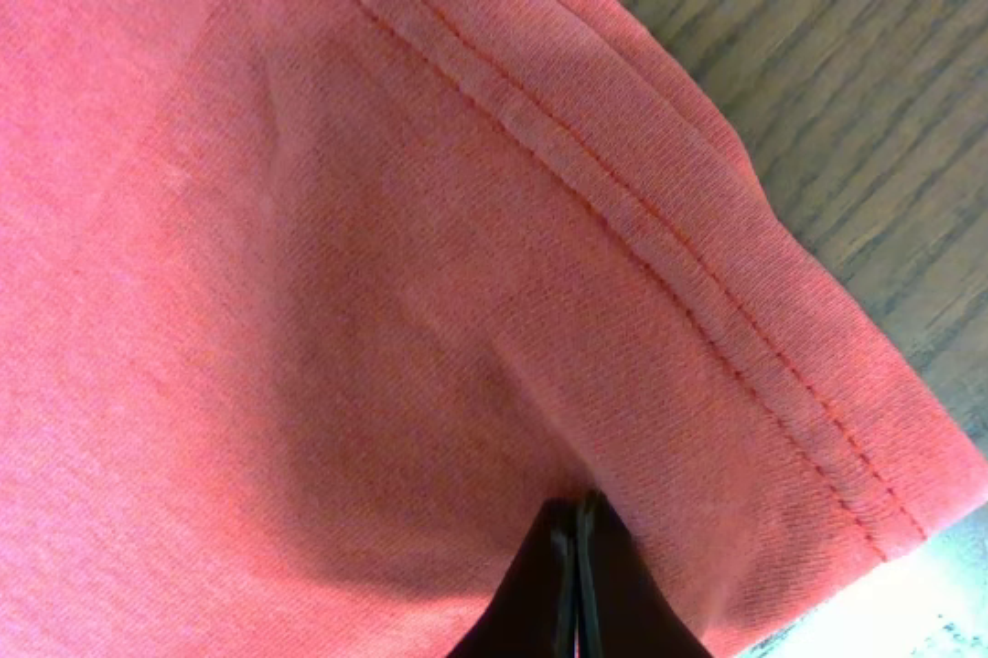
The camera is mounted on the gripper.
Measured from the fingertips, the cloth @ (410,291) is 4.8 centimetres away.
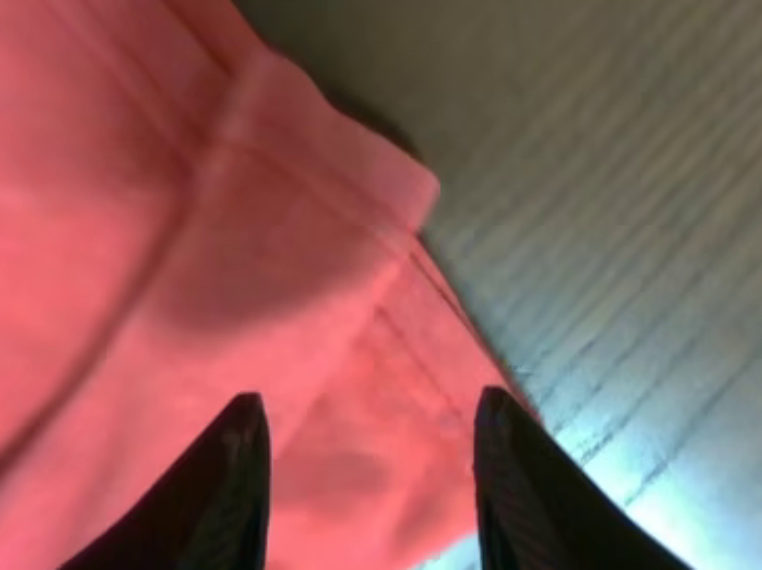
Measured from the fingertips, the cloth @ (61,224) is 9.5 centimetres away.
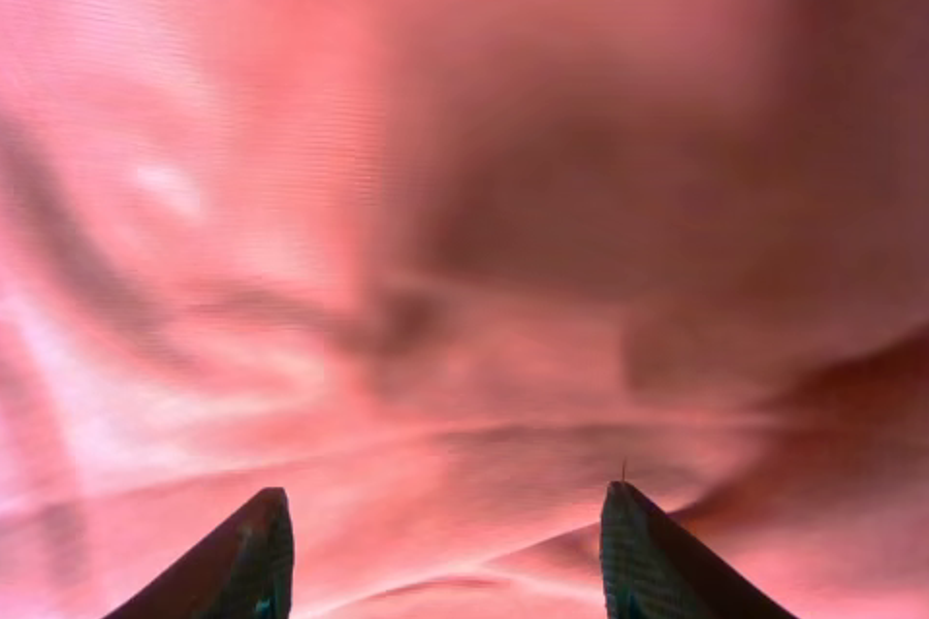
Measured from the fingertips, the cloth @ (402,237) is 5.2 centimetres away.
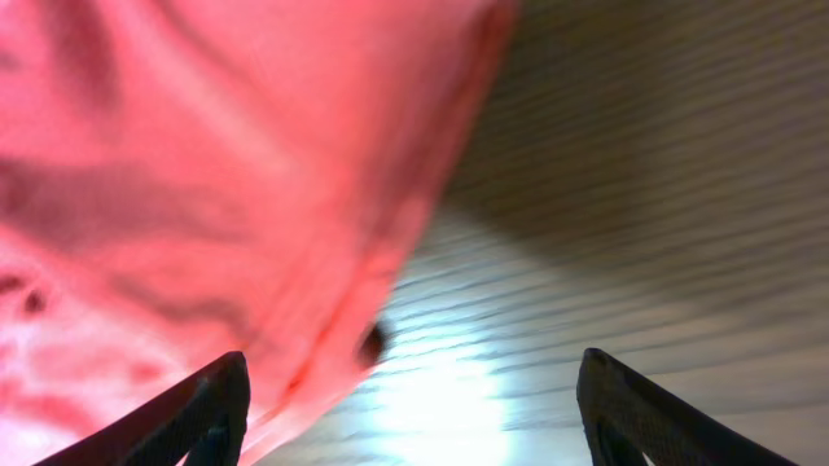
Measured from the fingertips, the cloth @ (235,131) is 11.0 centimetres away.
